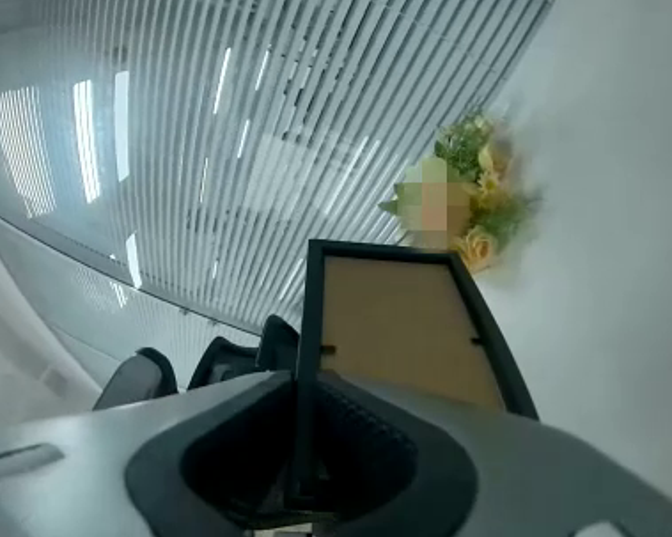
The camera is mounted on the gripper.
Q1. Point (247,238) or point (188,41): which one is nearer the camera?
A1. point (188,41)

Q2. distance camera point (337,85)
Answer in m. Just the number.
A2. 0.388

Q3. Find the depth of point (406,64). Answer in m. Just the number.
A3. 0.355

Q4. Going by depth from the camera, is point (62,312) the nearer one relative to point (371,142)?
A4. No

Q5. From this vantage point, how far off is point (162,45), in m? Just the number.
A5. 0.322

